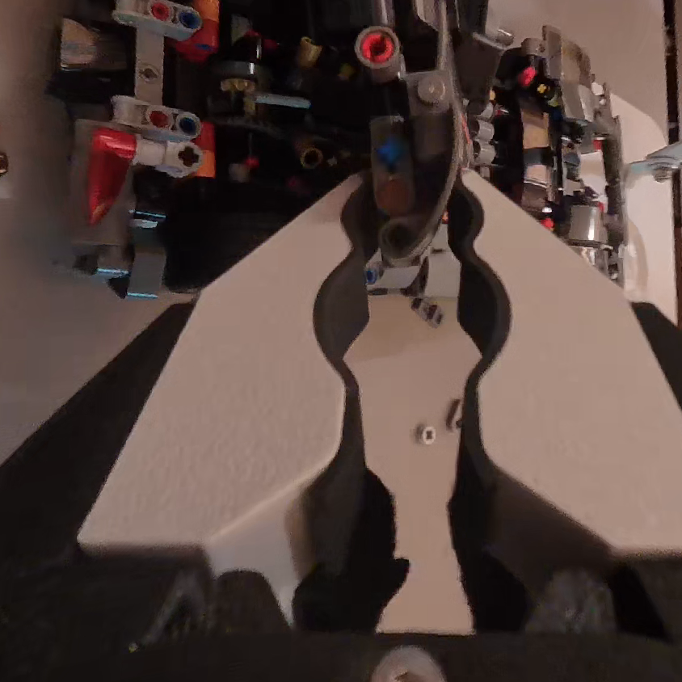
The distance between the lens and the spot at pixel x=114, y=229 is 0.180 meters.
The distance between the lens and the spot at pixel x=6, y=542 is 0.071 meters.
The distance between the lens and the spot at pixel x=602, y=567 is 0.065 meters.
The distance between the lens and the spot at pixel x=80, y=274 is 0.202 meters.
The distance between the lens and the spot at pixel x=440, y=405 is 0.293 meters.
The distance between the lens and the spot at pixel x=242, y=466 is 0.075 meters.
